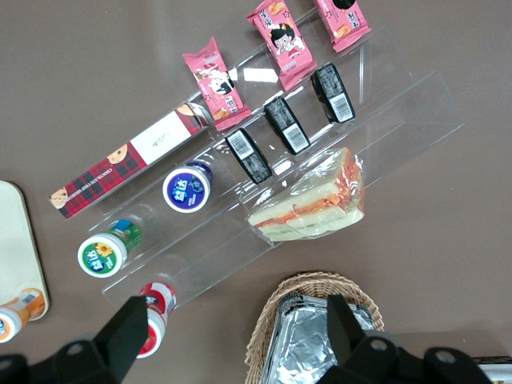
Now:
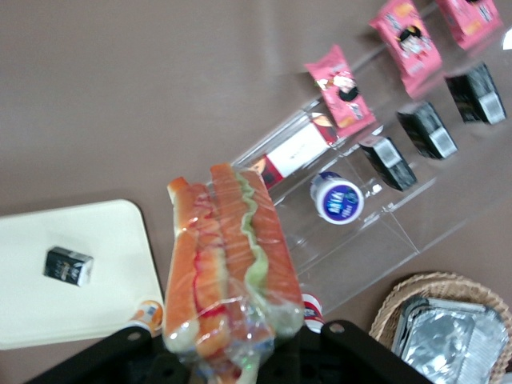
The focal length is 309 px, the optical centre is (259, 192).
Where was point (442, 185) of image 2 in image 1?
hidden
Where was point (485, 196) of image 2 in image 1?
[369, 199]
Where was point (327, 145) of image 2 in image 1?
[190, 134]
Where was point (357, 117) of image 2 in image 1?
[231, 110]
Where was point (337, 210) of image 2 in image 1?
[181, 198]
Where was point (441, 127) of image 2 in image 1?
[294, 123]
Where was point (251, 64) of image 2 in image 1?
[139, 51]
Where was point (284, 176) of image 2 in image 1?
[148, 163]
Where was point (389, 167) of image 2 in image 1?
[242, 159]
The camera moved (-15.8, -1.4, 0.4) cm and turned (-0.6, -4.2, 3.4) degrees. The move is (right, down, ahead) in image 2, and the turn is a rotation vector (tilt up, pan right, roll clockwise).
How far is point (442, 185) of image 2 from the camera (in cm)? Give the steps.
Same point in image 1: hidden, so can't triangulate
Depth by eye ≈ 53.3 cm
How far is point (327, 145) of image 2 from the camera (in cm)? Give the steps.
Same point in image 1: (190, 134)
Lens distortion: small
Without the rotation = (190, 134) rotated by (0.6, 4.2, -3.4) degrees = (210, 135)
Disparity in x = 210 − 327 = -117 px
Pixels from centre = 210 − 259 = -49 px
Depth = (focal length × move right − pixels from centre × move ahead) ÷ disparity = (309 × (-15.8) − (-49) × 0.4) ÷ (-117) = (-4882.2 − (-19.6)) ÷ (-117) = -4862.6 ÷ (-117) = 41.6 cm
